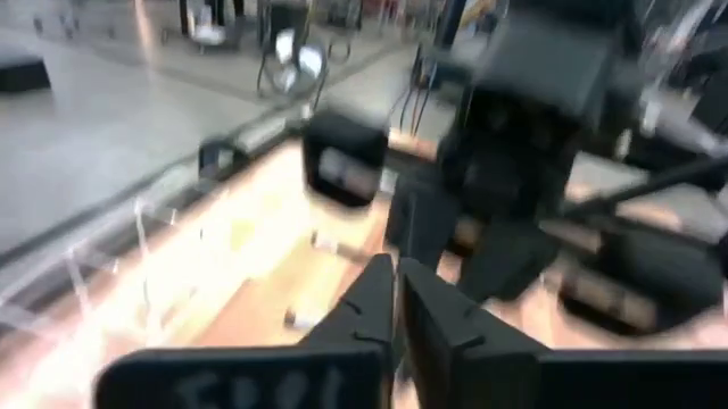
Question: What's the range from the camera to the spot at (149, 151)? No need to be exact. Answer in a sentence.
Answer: The distance between the camera and the spot at (149, 151) comes out to 2.1 m.

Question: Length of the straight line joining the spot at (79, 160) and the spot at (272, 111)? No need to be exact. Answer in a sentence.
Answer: The real-world distance between the spot at (79, 160) and the spot at (272, 111) is approximately 1.3 m.

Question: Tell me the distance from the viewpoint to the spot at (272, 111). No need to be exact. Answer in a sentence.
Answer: Seen from the camera, the spot at (272, 111) lies at a depth of 2.8 m.

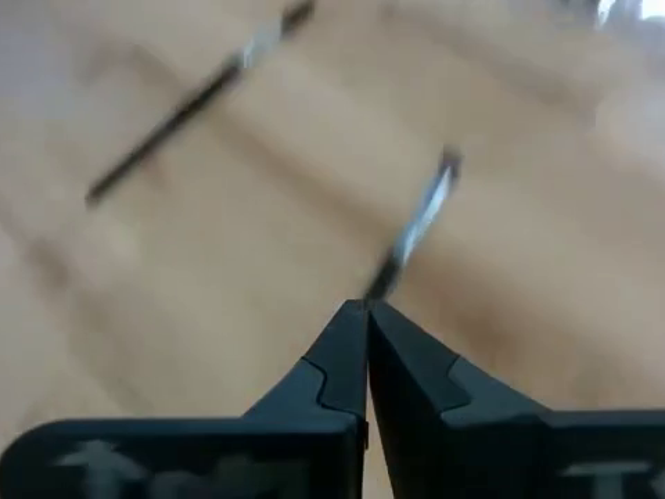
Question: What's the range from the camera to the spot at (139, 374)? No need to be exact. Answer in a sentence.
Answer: The distance between the camera and the spot at (139, 374) comes out to 0.2 m.

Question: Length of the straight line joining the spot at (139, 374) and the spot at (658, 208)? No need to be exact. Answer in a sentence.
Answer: The real-world distance between the spot at (139, 374) and the spot at (658, 208) is approximately 0.2 m.

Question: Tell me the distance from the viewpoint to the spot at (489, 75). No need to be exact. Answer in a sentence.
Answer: Seen from the camera, the spot at (489, 75) lies at a depth of 0.2 m.

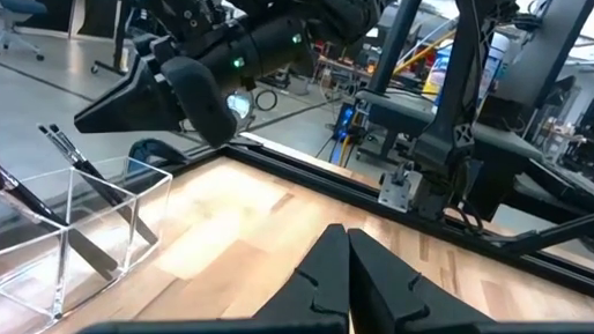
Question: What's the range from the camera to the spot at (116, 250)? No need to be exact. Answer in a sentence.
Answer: The distance between the camera and the spot at (116, 250) comes out to 0.3 m.

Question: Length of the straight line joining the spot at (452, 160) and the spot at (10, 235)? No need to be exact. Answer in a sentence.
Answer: The real-world distance between the spot at (452, 160) and the spot at (10, 235) is approximately 0.5 m.

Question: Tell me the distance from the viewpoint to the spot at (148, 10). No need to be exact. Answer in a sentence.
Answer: Seen from the camera, the spot at (148, 10) lies at a depth of 0.3 m.

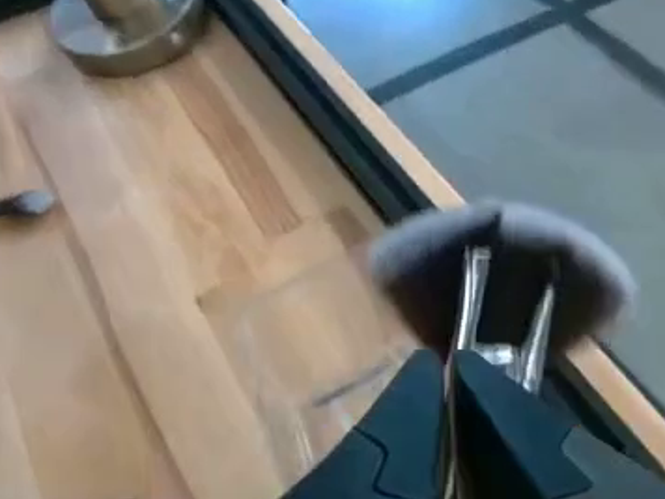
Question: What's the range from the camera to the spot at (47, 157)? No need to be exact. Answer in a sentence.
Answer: The distance between the camera and the spot at (47, 157) comes out to 0.4 m.

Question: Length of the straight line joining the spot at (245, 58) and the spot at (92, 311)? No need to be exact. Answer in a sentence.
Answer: The real-world distance between the spot at (245, 58) and the spot at (92, 311) is approximately 0.2 m.

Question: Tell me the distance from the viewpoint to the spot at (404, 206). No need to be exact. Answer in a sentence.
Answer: Seen from the camera, the spot at (404, 206) lies at a depth of 0.3 m.

